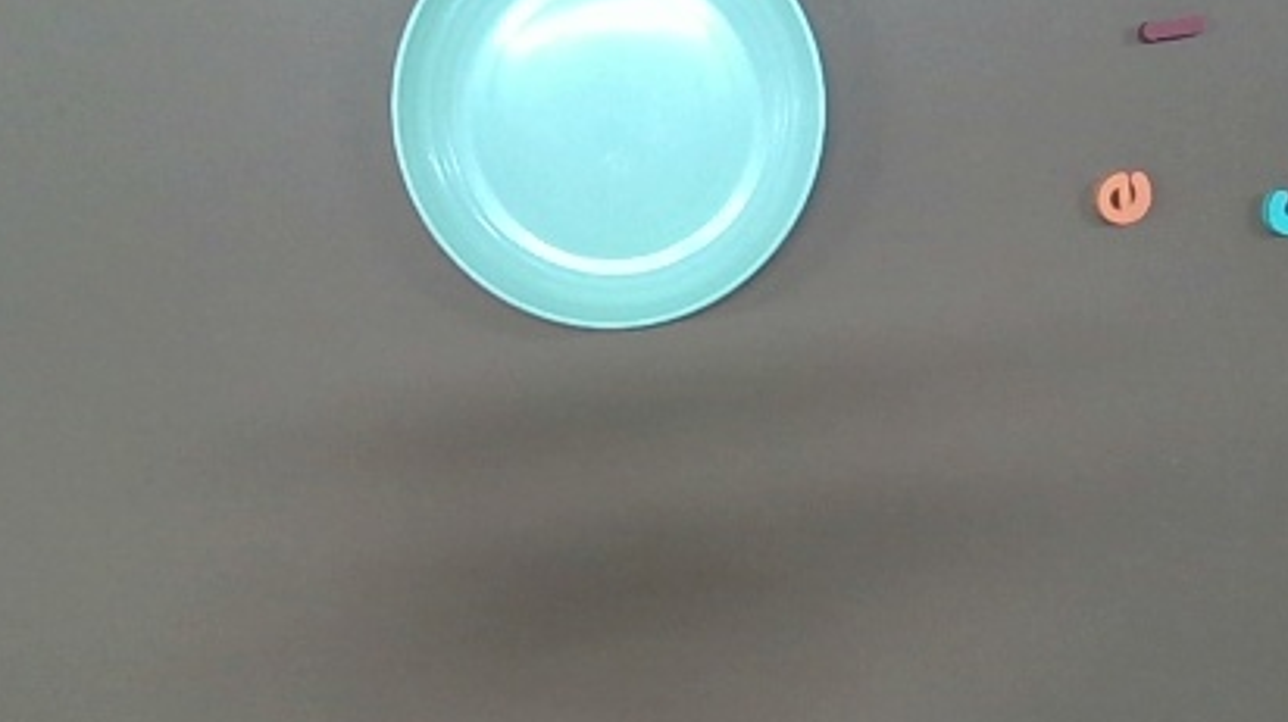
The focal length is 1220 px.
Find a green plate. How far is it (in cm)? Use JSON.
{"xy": [611, 70], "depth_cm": 56.8}
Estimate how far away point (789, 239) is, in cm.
58.9
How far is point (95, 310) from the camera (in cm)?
59.7
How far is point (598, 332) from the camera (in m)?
0.599
